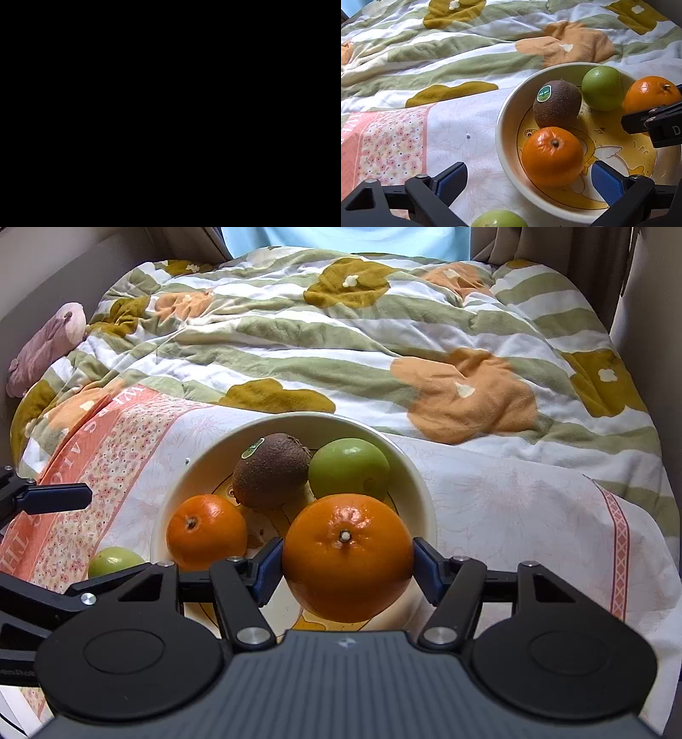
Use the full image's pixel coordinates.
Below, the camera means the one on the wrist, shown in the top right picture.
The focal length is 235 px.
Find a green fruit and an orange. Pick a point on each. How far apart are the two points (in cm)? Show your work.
Green fruit: at (602, 88), depth: about 24.8 cm
Orange: at (552, 157), depth: about 19.6 cm
Difference in the image plane: about 8.8 cm
Depth difference = 24.8 - 19.6 = 5.2 cm
Total distance = sqrt(difference in the image plane^2 + depth difference^2) = sqrt(8.8^2 + 5.2^2) = 10.2 cm
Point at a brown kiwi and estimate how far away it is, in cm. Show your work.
Pixel: (557, 103)
Edge pixels: (533, 103), (581, 103)
Span in the image = 581 - 533 = 48 px
True span: about 5.1 cm
Distance = focal length * true span / span in the image = 235 * 5.1 / 48 = 25.0 cm
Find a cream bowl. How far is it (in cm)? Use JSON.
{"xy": [508, 114], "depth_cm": 25.2}
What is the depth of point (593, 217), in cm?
17.4
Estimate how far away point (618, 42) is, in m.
0.647
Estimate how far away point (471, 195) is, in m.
0.226
